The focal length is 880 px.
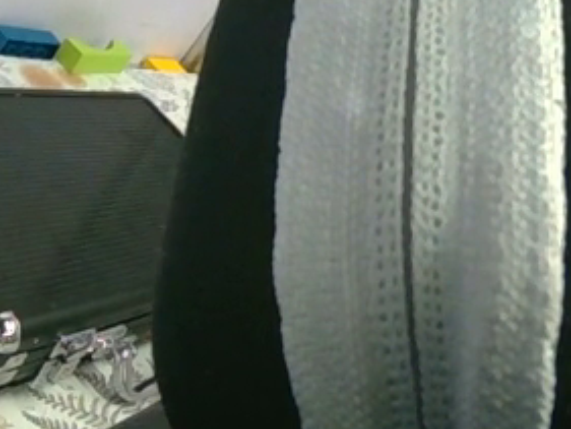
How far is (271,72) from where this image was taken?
8.3cm

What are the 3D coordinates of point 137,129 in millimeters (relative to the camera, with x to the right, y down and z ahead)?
(-113, -68, 730)

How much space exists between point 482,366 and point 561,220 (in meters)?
0.014

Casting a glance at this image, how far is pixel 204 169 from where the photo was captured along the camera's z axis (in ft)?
0.277

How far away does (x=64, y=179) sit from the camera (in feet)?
2.038

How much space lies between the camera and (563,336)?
7.0 cm

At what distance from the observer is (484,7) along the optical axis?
0.260ft

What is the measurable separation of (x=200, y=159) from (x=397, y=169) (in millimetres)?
20

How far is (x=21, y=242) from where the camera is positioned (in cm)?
54.6

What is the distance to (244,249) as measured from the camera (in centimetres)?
8.0

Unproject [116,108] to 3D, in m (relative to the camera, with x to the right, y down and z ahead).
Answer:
(-0.130, -0.085, 0.740)

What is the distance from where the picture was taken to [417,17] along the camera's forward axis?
0.081 m

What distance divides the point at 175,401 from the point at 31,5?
0.826 m

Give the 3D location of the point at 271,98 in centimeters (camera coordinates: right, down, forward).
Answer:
(-0.1, -1.1, 8.2)

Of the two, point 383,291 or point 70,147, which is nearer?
point 383,291

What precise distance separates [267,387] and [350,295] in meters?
0.011

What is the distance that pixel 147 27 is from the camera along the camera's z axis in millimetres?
990

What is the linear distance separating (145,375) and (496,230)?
569 mm
